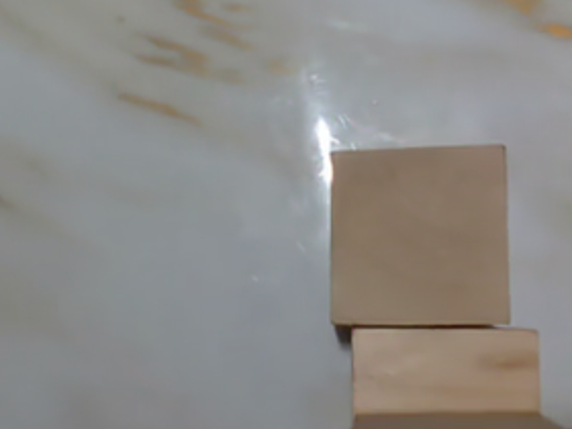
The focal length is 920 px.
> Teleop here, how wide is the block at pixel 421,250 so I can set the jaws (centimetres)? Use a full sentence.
The block at pixel 421,250 has a width of 4.6 cm.
